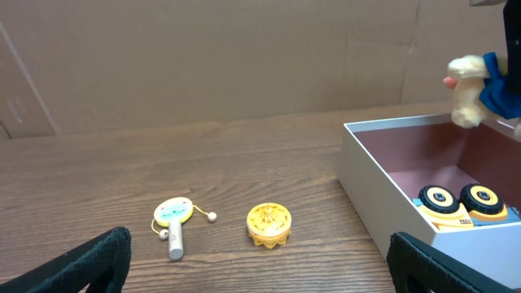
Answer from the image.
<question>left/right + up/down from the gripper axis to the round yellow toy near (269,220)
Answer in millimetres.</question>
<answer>10 mm to the right; 137 mm down</answer>
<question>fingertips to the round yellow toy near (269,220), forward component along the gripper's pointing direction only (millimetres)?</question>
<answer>166 mm</answer>
